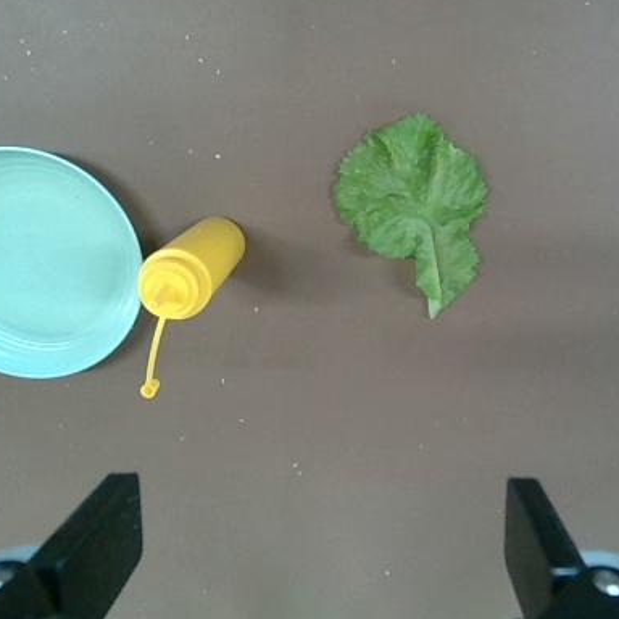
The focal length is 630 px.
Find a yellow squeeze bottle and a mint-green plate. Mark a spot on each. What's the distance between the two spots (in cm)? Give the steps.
Yellow squeeze bottle: at (181, 274), depth ~ 38.8 cm
Mint-green plate: at (20, 250), depth ~ 53.0 cm
Offset in the image plane ~ 18.3 cm
Depth offset = 53.0 - 38.8 = 14.2 cm
Straight-line distance = sqrt(offset in the image plane**2 + depth offset**2) = sqrt(18.3**2 + 14.2**2) = 23.2 cm
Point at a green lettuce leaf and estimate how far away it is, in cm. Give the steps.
Pixel: (410, 191)
Edges: (363, 141), (476, 264)
Span in pixels = sqrt((476 - 363)**2 + (264 - 141)**2) = 167 px
Actual span ~ 14.3 cm
Depth = focal length * actual span / span in pixels = 630 * 14.3 / 167 = 53.9 cm
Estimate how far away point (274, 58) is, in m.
0.500
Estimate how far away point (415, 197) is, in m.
0.521
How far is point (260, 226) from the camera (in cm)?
53.5
